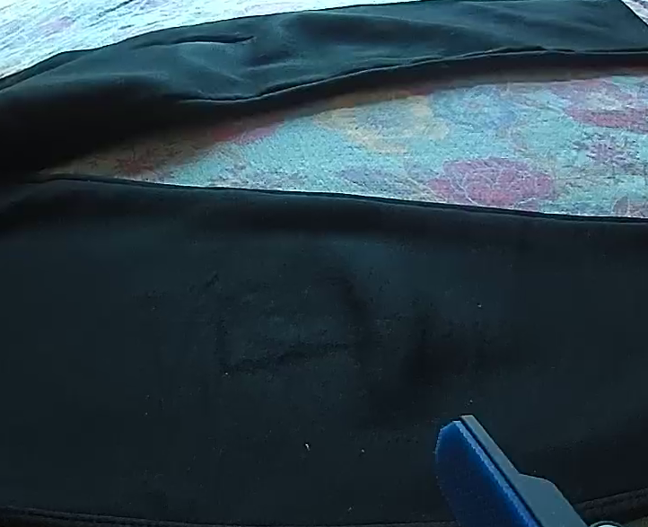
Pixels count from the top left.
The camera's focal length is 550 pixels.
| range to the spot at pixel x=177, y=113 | 13.1 inches |
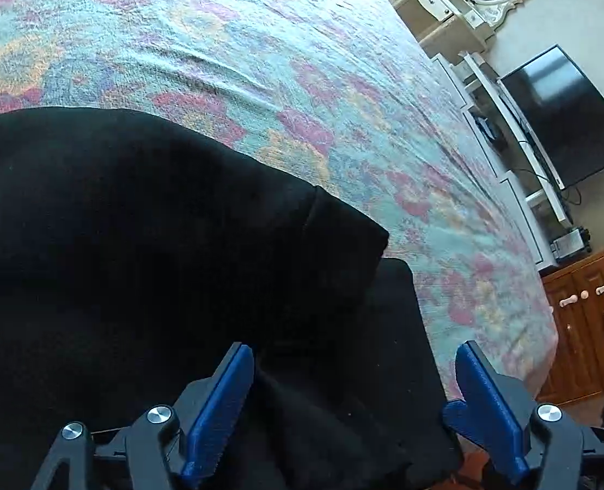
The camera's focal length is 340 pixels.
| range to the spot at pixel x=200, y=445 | 2.7 inches |
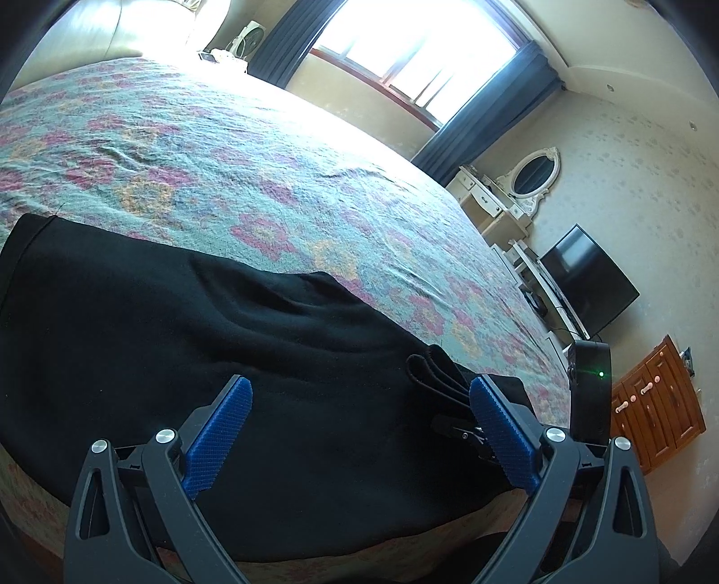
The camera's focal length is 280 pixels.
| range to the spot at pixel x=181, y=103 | 15.1 inches |
